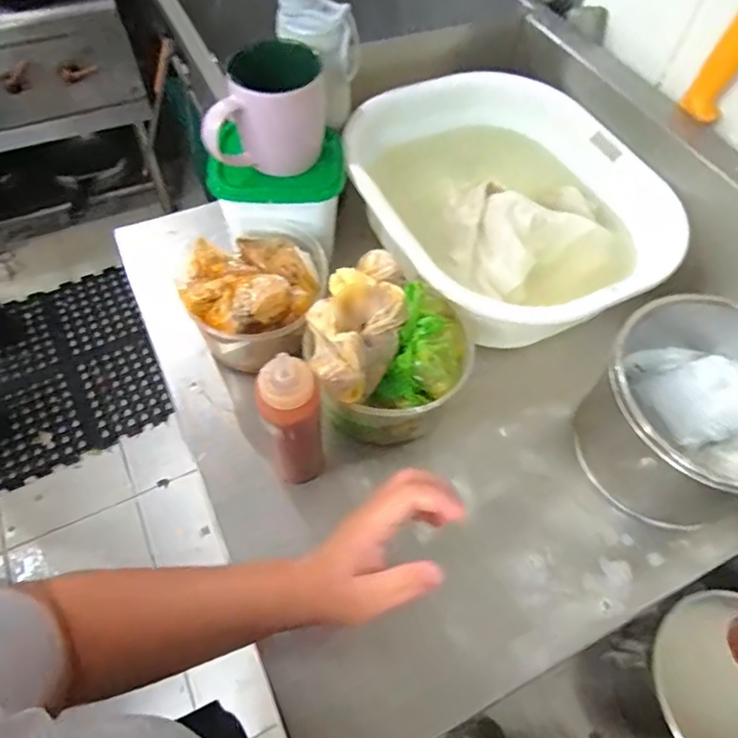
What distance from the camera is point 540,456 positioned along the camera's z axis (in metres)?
0.51

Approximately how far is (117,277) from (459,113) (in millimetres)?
1332

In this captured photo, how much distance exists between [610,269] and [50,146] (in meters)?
1.50

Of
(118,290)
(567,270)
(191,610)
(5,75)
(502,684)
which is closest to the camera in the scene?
(191,610)

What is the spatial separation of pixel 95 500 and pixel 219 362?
955 millimetres

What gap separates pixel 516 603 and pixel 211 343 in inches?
14.02

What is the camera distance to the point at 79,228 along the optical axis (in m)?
1.69

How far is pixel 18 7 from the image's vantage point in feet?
3.91

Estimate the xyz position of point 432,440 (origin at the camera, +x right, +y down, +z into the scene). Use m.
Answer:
(0.061, 0.068, 0.510)

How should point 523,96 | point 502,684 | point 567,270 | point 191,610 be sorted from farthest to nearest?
1. point 523,96
2. point 567,270
3. point 502,684
4. point 191,610

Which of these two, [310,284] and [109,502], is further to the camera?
[109,502]

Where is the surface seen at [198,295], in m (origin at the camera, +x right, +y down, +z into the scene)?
(-0.148, -0.064, 0.465)

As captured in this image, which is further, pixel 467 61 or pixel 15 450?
pixel 15 450

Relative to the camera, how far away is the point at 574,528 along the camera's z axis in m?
0.48

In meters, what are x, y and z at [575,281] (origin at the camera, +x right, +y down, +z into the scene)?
(0.223, -0.095, 0.579)

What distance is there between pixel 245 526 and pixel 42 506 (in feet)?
3.46

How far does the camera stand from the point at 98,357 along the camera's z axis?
4.834 feet

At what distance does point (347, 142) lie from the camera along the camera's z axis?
22.09 inches

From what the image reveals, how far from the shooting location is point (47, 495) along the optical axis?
4.200 ft

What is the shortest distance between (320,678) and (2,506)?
1174 millimetres

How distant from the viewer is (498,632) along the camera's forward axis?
430mm

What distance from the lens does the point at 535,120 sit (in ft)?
2.27

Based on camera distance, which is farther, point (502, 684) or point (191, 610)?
point (502, 684)
